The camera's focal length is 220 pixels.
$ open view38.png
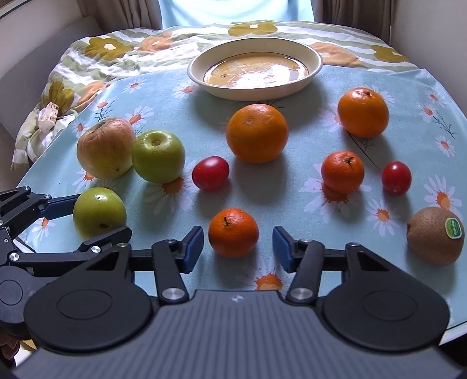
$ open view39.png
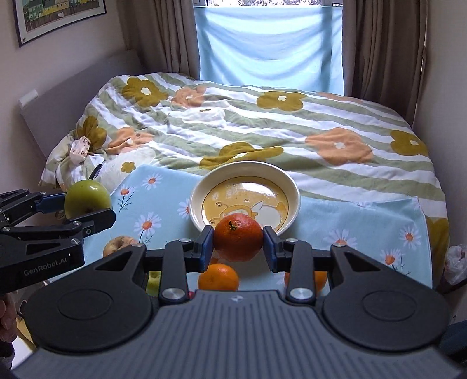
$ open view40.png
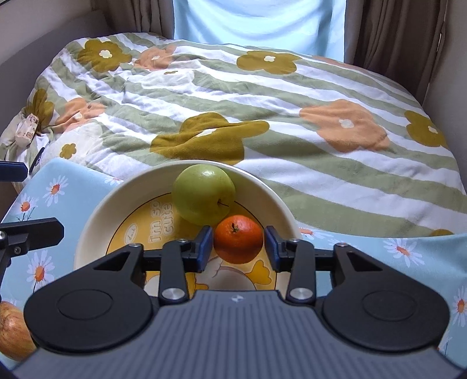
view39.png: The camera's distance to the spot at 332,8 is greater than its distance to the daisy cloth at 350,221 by 638 mm.
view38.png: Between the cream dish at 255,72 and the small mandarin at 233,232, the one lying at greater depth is the cream dish.
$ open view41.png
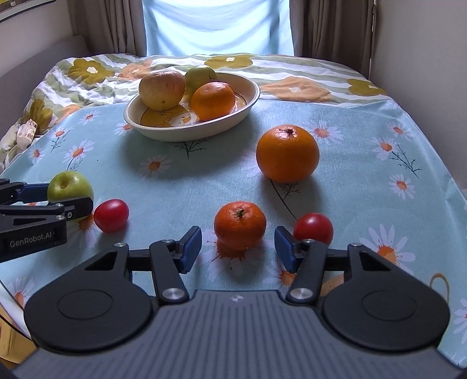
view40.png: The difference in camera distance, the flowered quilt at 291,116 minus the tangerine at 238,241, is 483 mm.
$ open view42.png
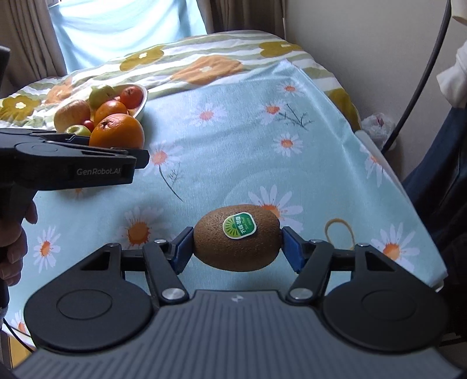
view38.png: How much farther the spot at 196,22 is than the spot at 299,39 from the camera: 504 mm.
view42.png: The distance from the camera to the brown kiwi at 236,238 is 121 mm.
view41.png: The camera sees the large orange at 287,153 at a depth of 187 mm.
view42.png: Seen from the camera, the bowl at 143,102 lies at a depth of 296 mm.
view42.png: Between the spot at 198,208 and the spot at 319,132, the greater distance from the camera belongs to the spot at 319,132.
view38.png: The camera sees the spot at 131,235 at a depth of 159 mm.
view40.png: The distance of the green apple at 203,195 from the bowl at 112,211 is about 102 mm.
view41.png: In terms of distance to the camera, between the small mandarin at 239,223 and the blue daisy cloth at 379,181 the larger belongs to the blue daisy cloth.
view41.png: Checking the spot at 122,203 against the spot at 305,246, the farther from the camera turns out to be the spot at 122,203.
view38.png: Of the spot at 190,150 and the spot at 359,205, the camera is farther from the spot at 190,150.
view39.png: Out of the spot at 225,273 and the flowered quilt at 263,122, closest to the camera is the spot at 225,273.
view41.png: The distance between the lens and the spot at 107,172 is 240 mm.
